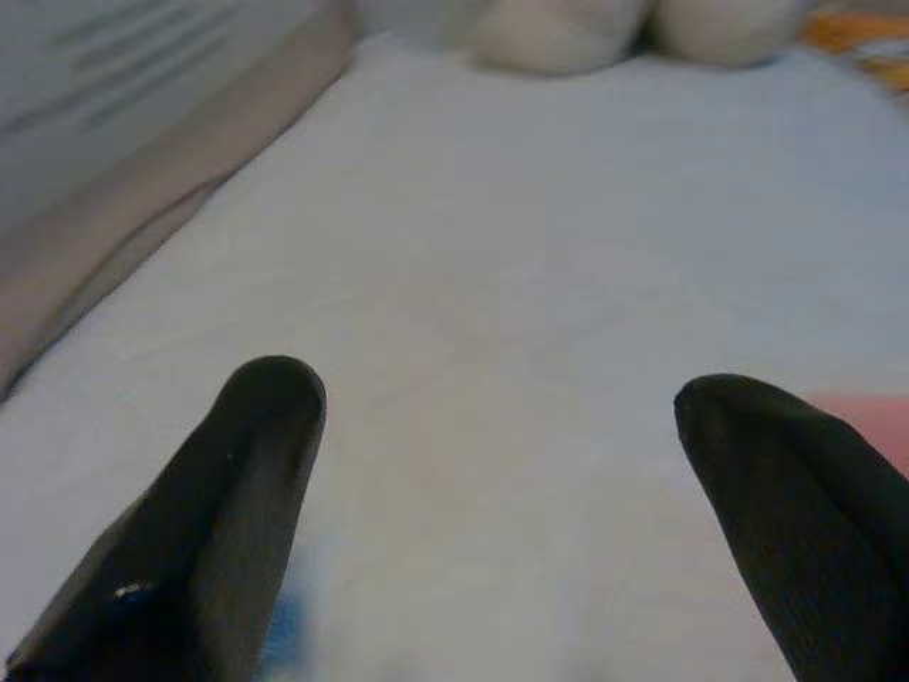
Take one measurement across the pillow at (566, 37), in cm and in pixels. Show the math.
Actual span ≈ 23.9 cm
Endpoints: (475, 37), (634, 37)
Span in the image = 634 - 475 = 159 px
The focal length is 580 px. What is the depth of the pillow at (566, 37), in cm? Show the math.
Depth = focal length × actual span / span in the image = 580 × 23.9 / 159 = 87.2 cm
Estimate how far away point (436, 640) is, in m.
0.247
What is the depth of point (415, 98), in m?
0.797
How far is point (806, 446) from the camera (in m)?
0.073
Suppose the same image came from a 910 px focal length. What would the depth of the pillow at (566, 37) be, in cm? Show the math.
Depth = focal length × actual span / span in the image = 910 × 23.9 / 159 = 136.8 cm
